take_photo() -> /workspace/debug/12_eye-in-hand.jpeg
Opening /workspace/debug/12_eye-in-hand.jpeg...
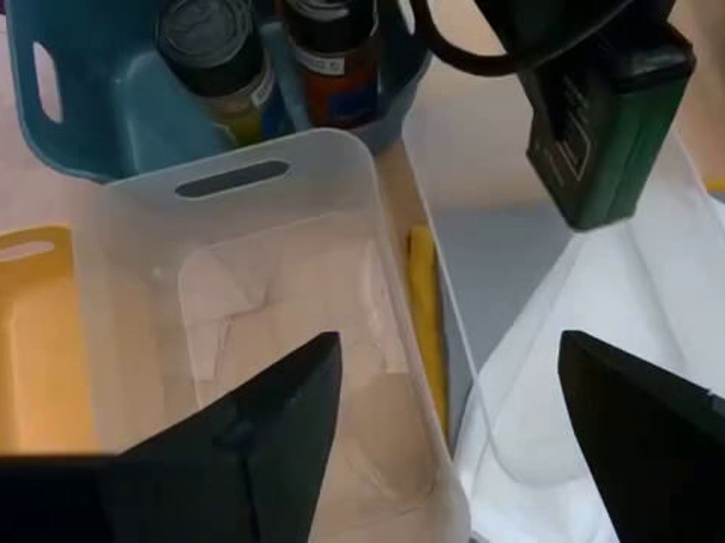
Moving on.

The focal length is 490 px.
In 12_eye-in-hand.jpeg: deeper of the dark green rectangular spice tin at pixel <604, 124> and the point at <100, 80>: point at <100, 80>
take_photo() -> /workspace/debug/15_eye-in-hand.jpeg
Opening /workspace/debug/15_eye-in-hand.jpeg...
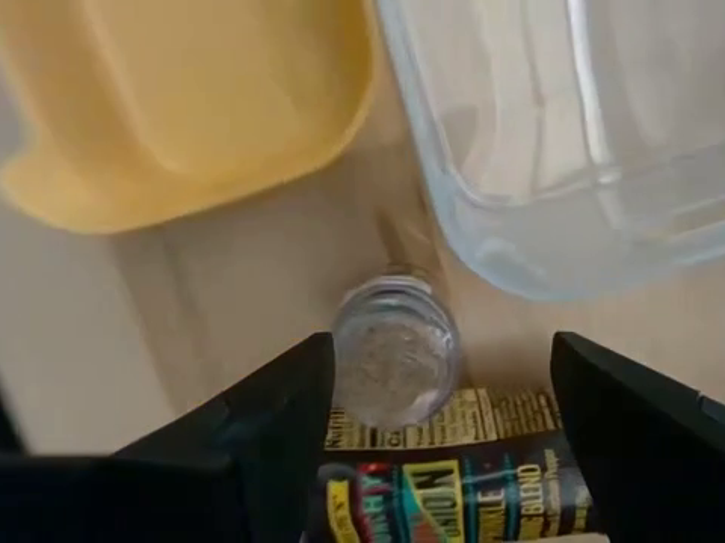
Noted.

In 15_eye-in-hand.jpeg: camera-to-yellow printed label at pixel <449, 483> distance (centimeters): 14.8
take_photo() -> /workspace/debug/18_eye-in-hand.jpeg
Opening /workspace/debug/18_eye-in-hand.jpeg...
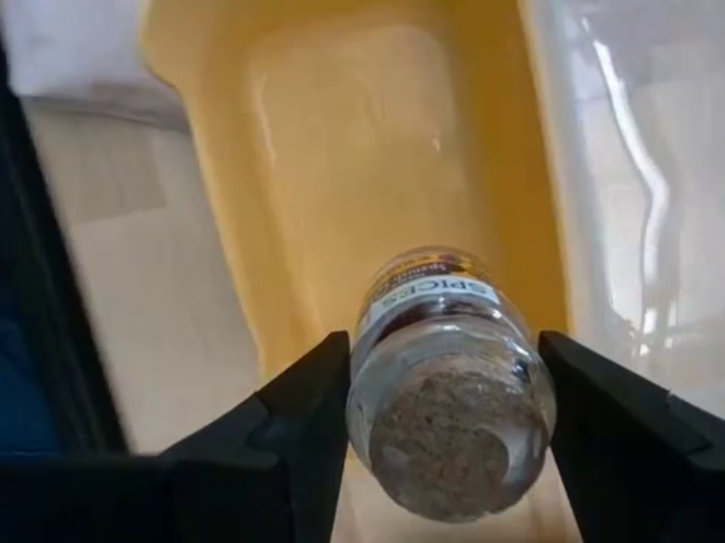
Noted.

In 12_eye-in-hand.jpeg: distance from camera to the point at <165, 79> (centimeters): 33.5
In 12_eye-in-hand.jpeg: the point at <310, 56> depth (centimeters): 24.3
